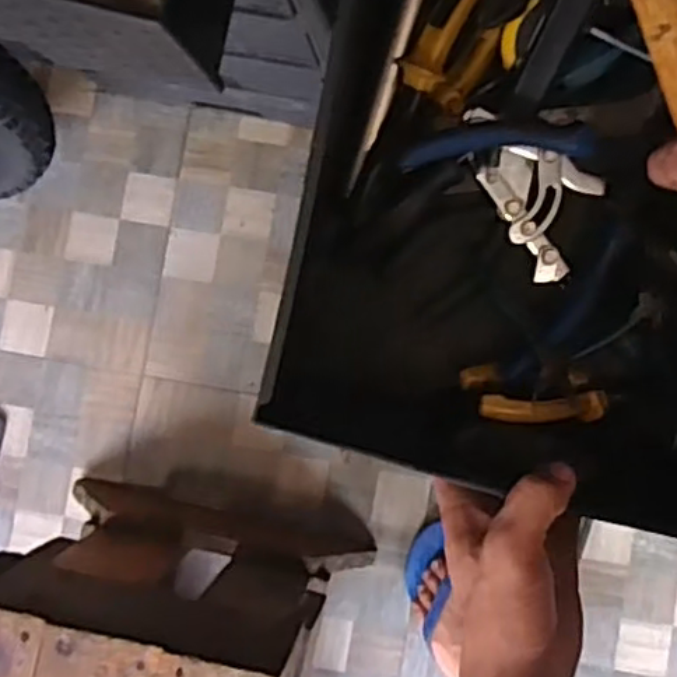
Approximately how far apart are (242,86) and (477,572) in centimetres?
67.8

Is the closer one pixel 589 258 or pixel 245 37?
pixel 589 258

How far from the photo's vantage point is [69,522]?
1180mm

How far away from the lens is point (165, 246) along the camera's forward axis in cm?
116.4

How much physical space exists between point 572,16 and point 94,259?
85.0 cm

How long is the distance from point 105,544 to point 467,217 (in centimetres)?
67.2

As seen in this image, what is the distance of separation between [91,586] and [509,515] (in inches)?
23.78

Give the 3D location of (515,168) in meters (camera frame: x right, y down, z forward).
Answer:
(0.111, -0.107, 0.522)

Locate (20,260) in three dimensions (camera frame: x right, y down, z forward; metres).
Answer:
(-0.424, -0.110, 1.195)

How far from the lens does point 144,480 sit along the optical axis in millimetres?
1170

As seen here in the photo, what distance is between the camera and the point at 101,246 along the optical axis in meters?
1.177

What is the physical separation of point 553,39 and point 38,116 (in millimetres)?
595

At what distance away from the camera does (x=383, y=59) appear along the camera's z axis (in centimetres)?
50.1

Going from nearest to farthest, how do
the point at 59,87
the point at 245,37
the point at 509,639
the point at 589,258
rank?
the point at 509,639 → the point at 589,258 → the point at 245,37 → the point at 59,87

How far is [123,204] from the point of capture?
45.95 inches

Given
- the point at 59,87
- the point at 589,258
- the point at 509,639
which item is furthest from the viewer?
the point at 59,87

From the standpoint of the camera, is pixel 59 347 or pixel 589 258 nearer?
pixel 589 258

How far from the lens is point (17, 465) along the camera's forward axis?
3.918 feet

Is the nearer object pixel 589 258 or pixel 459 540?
pixel 459 540

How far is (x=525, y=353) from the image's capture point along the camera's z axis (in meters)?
0.506

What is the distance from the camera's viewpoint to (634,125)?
1.702ft

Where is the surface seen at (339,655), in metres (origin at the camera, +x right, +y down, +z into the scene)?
(0.006, 0.402, 1.160)

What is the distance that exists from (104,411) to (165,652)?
18.61 inches
